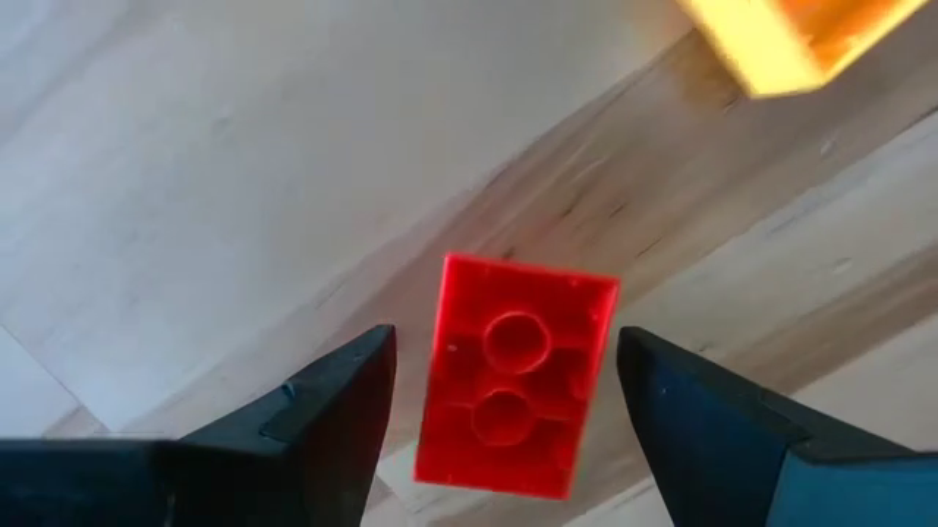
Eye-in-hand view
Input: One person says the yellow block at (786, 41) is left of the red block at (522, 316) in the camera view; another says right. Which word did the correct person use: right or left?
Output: right
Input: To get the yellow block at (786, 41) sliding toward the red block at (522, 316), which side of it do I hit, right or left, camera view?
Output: right
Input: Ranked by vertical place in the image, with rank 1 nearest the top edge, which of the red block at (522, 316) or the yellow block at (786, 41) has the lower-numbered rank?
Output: the yellow block
